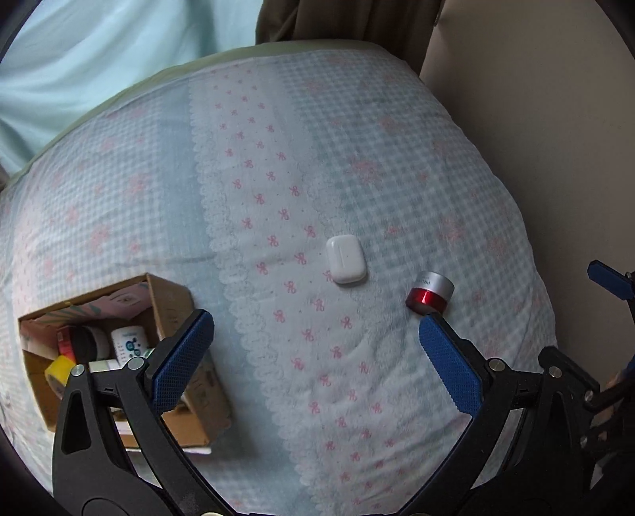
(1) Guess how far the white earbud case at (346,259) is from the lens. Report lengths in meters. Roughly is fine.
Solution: The depth is 0.29 m.
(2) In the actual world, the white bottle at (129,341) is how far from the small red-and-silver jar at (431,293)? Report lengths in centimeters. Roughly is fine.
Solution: Just about 36 cm.
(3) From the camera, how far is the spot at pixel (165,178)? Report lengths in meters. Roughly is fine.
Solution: Maybe 0.31 m.
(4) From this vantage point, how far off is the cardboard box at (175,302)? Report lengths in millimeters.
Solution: That's 216 mm.
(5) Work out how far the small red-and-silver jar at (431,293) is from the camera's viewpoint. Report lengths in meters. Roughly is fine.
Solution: Roughly 0.26 m.
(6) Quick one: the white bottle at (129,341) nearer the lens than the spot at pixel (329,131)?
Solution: Yep
